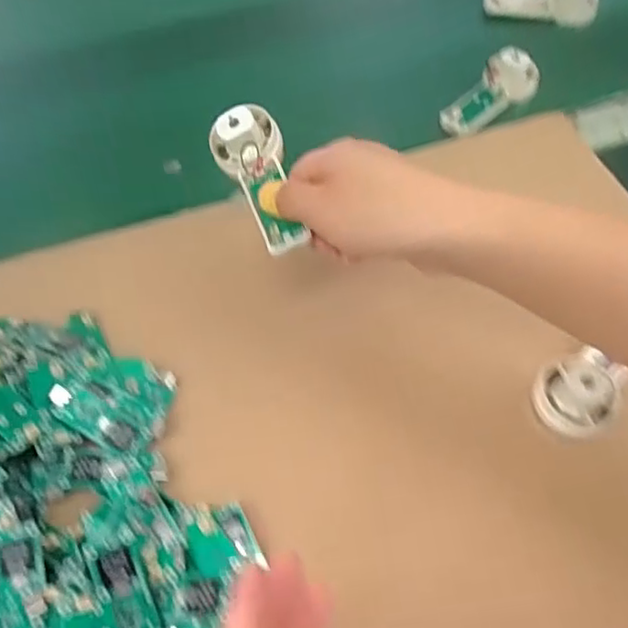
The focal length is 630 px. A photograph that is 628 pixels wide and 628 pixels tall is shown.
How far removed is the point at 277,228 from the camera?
0.332m

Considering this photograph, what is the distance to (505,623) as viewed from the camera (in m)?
0.282

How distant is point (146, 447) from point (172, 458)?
0.047ft

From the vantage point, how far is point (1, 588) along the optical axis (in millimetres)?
263

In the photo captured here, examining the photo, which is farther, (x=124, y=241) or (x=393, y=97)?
(x=393, y=97)

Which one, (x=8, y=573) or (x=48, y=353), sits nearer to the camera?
(x=8, y=573)

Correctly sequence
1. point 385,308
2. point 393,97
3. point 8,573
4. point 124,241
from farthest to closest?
point 393,97
point 124,241
point 385,308
point 8,573

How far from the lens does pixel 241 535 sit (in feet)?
0.960

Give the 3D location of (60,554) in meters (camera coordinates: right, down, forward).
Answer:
(-0.113, 0.107, 0.280)

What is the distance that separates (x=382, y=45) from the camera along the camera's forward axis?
1091mm

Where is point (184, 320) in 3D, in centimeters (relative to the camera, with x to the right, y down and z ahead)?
(-7.8, 0.4, 37.9)

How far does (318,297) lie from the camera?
1.289ft

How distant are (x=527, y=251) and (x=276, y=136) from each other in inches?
6.17

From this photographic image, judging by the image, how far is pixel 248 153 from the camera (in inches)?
13.43

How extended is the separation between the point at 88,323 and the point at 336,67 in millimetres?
863

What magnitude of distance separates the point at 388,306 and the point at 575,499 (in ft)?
0.484

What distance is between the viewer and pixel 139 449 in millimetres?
316

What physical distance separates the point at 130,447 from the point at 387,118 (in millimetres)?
949

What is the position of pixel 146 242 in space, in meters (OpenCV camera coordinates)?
(-0.115, -0.049, 0.430)

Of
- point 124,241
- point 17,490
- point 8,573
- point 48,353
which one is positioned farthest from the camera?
point 124,241

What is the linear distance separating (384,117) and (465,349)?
85.8 centimetres

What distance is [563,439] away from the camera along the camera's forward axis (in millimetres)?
324

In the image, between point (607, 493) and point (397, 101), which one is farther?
point (397, 101)
